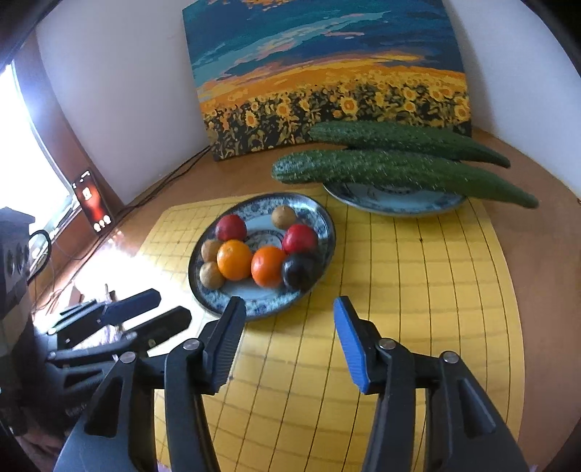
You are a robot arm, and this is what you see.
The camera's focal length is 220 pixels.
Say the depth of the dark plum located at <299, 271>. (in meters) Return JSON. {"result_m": 0.150}
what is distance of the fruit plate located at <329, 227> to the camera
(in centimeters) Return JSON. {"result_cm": 19.5}
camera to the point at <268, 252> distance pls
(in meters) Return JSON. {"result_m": 0.170}
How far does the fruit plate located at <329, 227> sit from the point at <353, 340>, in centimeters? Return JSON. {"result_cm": 12.6}
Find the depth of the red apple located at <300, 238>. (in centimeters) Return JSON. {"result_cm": 17.3}
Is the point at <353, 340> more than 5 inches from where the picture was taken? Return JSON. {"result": false}
